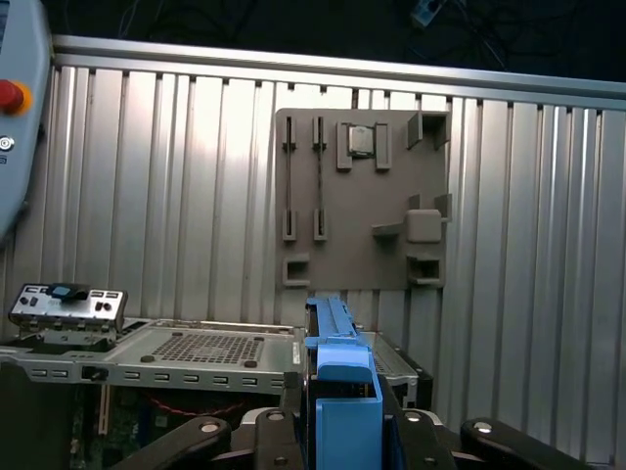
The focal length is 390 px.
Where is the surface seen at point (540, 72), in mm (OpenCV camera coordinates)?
(800, -589, 1346)

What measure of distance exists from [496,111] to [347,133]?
0.198 meters

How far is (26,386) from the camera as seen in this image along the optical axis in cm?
33.6

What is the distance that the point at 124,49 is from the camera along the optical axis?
1.513ft

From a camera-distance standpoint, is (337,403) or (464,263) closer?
(337,403)

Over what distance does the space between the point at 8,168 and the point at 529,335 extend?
2.110ft

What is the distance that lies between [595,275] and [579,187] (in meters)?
0.115

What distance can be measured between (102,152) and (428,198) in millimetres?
397

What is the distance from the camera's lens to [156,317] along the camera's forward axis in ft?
1.513

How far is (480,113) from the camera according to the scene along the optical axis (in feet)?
1.609

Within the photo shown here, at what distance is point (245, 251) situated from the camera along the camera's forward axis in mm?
468

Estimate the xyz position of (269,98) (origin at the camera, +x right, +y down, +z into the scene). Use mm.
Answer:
(-54, -174, 472)

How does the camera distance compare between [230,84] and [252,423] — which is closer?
[252,423]

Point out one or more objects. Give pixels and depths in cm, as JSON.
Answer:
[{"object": "rail", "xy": [342, 393], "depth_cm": 11.8}, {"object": "grey holder plate", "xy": [362, 196], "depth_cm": 46.7}, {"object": "case", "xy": [197, 347], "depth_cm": 35.0}]

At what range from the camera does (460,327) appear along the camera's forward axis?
48.1cm

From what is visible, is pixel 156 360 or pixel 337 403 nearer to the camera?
pixel 337 403

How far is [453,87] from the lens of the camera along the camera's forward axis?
48.6 cm

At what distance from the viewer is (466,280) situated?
1.583 feet
